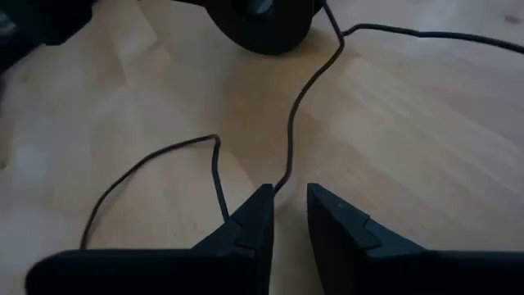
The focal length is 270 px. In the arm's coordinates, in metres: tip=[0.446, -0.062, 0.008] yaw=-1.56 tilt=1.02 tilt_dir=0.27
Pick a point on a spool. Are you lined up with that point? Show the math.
Spool: at (262, 20)
Spot straight below the gripper: (295, 200)
Gap right in the image ≈ -0.002 m
Gap up in the image ≈ 0.091 m
Image right, in the arm's axes = (cos(yaw), sin(yaw)) = (cos(-1.56), sin(-1.56)) = (0.011, -1.000)
Image up, in the arm's axes = (-sin(yaw), cos(yaw)) = (1.000, 0.011)
Move = gap right × image right + gap up × image up = -0.002 × (0.011, -1.000) + 0.091 × (1.000, 0.011) = (0.091, 0.003) m
Target = tip + move = (0.446, -0.062) + (0.091, 0.003) = (0.537, -0.059) m
Distance to move = √(0.091² + 0.003²) = 0.091 m
Lined up (within 0.02 m)? 0.091 ≥ 0.02, so no
